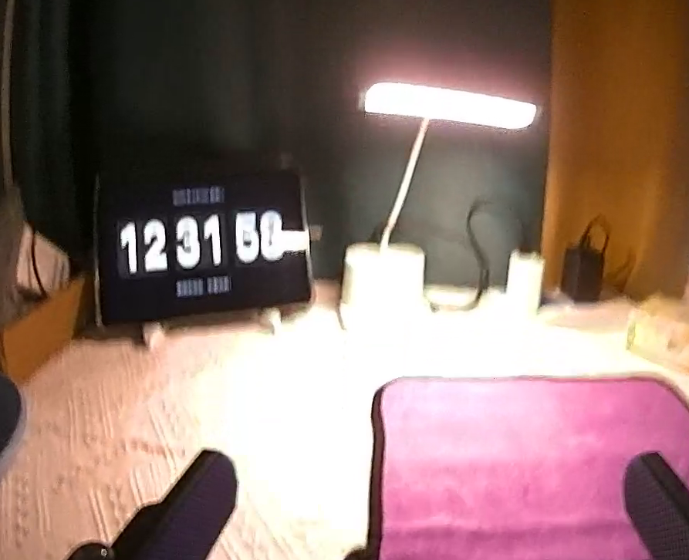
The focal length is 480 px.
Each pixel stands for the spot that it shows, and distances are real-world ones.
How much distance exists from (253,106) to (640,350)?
0.533 metres

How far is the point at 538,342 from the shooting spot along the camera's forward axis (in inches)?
19.49

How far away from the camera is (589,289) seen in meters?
0.521

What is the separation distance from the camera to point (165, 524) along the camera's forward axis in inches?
3.04

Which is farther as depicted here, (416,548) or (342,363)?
(342,363)

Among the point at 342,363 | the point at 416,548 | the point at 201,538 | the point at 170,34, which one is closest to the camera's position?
the point at 201,538

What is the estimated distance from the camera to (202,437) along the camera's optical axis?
1.114ft

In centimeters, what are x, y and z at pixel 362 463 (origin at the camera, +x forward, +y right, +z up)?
(31.8, 1.0, -13.0)

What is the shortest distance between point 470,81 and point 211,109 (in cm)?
30.6

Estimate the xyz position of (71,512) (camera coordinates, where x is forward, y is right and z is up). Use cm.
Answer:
(25.2, -19.2, -14.7)

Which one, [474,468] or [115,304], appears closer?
[474,468]

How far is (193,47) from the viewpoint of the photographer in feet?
1.651

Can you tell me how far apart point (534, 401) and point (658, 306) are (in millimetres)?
225

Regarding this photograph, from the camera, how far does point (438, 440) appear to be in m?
0.335

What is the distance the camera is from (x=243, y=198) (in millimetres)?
538

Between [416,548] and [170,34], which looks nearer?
[416,548]

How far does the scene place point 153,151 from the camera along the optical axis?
21.63 inches

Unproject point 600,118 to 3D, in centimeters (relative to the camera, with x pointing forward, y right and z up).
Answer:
(50.3, 30.8, 21.1)

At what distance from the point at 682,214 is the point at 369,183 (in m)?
0.415

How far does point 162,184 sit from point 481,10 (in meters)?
0.412

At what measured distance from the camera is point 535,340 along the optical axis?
0.500 m

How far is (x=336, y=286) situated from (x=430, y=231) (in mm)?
149

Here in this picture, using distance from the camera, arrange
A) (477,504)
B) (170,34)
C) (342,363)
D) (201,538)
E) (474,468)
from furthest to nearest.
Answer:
(170,34) > (342,363) > (474,468) > (477,504) > (201,538)
